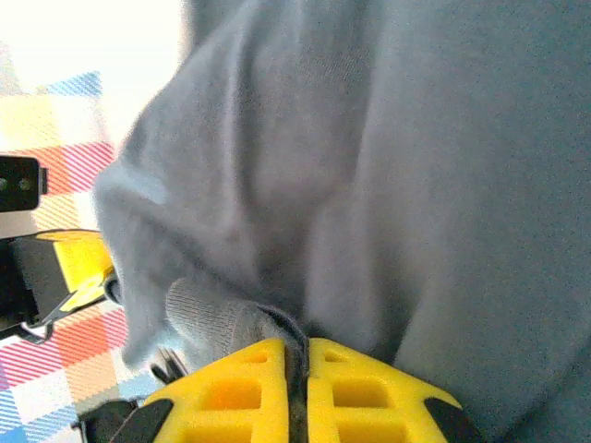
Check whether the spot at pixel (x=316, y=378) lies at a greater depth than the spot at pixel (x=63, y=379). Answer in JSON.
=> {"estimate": false}
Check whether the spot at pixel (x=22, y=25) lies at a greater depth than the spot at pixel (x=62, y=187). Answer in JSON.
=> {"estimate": false}
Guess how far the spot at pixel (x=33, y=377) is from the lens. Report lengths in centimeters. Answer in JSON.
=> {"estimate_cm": 69.4}
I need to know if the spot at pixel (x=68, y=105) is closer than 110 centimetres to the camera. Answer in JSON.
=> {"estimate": true}
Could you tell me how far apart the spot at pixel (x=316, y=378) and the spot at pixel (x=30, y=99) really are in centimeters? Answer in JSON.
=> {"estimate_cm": 75.0}
